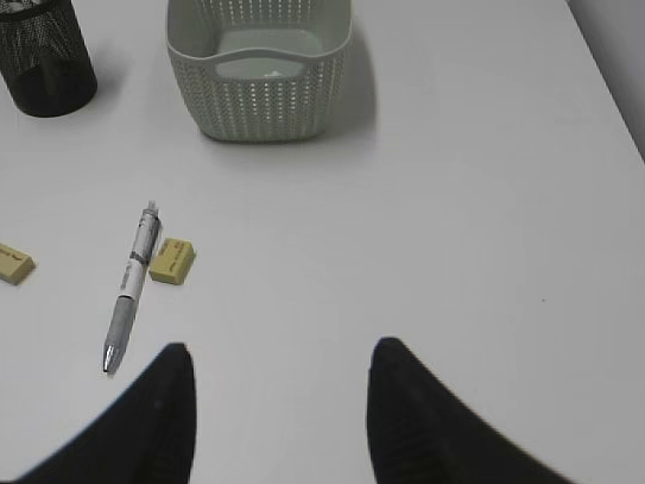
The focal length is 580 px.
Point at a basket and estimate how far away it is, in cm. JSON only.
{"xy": [261, 83], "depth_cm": 43.8}
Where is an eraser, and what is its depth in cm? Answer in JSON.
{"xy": [8, 264], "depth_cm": 40.9}
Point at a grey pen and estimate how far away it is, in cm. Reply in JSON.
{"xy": [149, 231], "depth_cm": 42.8}
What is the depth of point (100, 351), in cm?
37.8
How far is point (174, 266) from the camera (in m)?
0.405
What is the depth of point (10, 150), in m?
0.499
